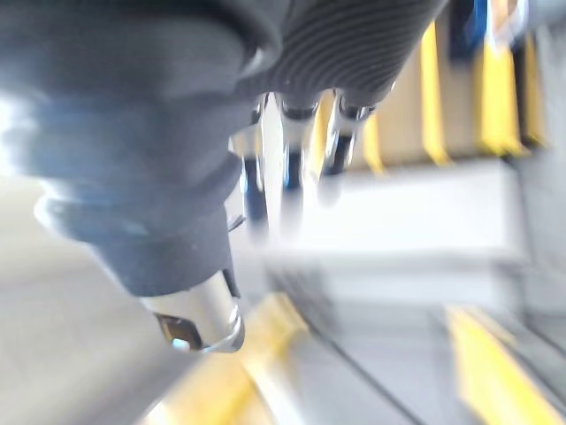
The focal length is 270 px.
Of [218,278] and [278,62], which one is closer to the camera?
[278,62]

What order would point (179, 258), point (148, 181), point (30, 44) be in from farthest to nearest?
point (179, 258) → point (148, 181) → point (30, 44)

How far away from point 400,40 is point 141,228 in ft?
0.253

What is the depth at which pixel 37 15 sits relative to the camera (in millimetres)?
35

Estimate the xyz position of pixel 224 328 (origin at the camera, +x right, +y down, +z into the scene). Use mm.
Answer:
(-24, 51, 131)

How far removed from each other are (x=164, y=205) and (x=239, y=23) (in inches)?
1.62

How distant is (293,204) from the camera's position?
0.162m

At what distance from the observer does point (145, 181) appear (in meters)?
0.057

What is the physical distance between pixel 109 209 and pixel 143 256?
0.027m

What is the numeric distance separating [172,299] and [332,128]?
0.108 metres

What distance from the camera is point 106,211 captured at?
63 millimetres

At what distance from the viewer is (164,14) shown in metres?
0.040

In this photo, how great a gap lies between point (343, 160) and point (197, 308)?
104mm

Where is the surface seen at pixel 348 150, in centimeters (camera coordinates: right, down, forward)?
(4.0, -3.8, 14.3)

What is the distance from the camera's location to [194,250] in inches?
3.44

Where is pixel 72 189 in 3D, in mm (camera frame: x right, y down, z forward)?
(-41, -7, 56)

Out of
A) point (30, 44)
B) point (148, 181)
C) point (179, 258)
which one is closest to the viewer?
point (30, 44)

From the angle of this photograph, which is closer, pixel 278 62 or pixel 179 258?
pixel 278 62

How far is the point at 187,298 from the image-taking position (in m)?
0.101

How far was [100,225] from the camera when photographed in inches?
2.59

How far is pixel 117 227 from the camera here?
6.7cm

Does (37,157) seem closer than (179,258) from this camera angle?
Yes

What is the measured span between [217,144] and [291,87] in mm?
27
